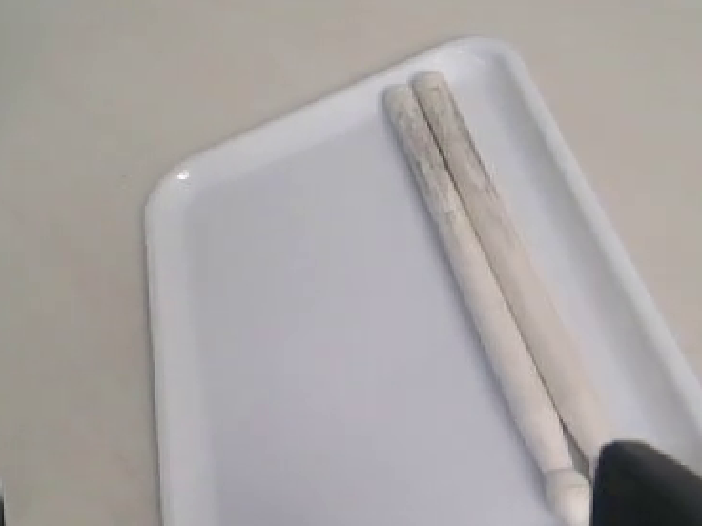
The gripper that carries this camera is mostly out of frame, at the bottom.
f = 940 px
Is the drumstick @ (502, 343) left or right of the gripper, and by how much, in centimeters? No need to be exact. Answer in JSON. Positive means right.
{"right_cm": 8}

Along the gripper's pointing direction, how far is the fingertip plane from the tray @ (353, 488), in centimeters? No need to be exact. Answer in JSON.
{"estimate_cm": 20}

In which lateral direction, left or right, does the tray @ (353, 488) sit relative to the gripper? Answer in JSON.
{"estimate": "right"}

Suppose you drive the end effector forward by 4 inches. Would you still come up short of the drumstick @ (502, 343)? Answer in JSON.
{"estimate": true}

